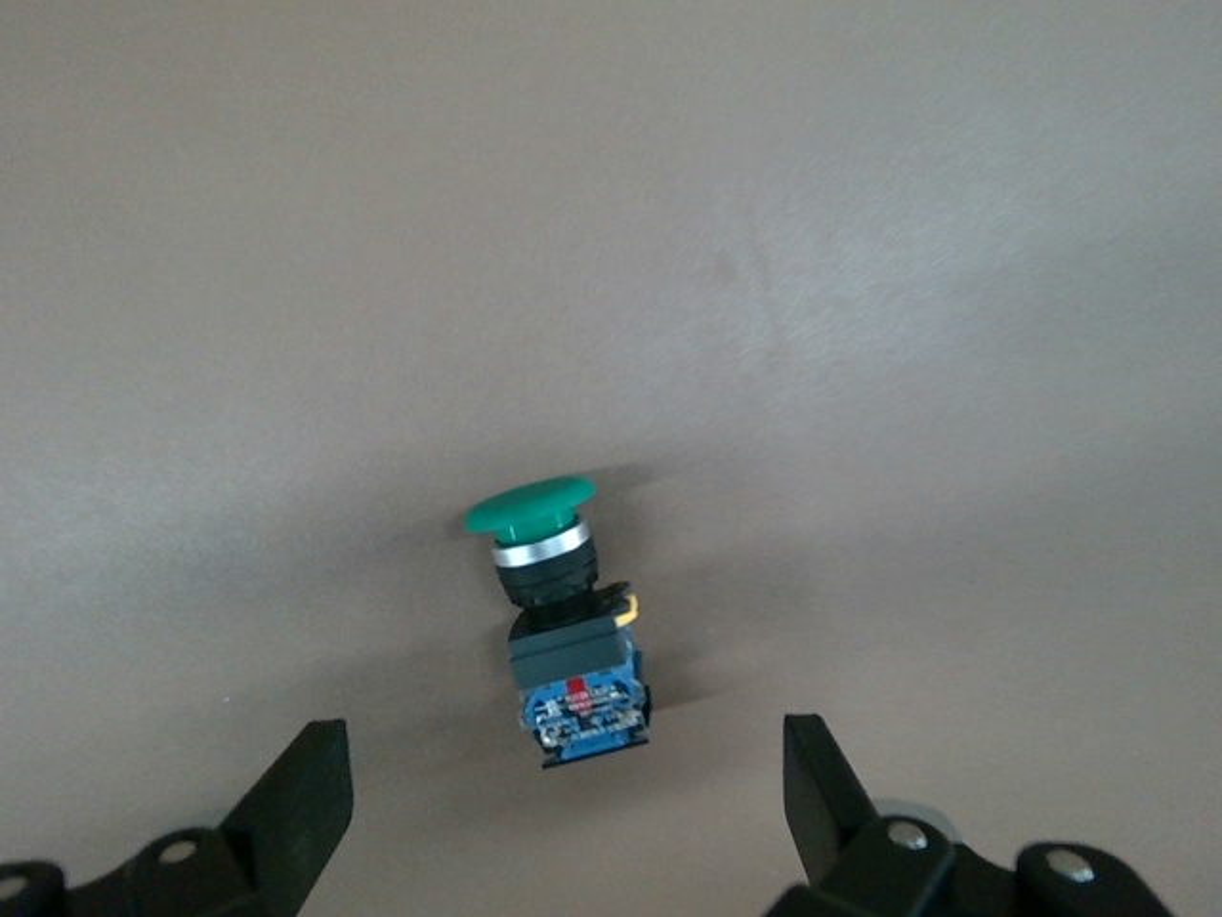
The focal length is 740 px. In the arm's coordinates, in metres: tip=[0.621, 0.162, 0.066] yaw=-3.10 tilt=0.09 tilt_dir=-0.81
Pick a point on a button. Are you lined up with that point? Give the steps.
Button: pixel (568, 642)
Where the gripper would land: (584, 669)
Error right in the image: about -0.004 m
Error up in the image: about 0.007 m
Image right, in the arm's axes = (cos(yaw), sin(yaw)) = (cos(-3.10), sin(-3.10)) = (-0.999, -0.042)
Image up, in the arm's axes = (-sin(yaw), cos(yaw)) = (0.042, -0.999)
Move = error right * image right + error up * image up = -0.004 * (-0.999, -0.042) + 0.007 * (0.042, -0.999) = (0.004, -0.007) m
New position = tip + move = (0.621, 0.162) + (0.004, -0.007) = (0.625, 0.155) m
Distance to move = sqrt(0.004^2 + (-0.007)^2) = 0.008 m
Lined up (within 0.02 m)? 0.008 < 0.02, so yes
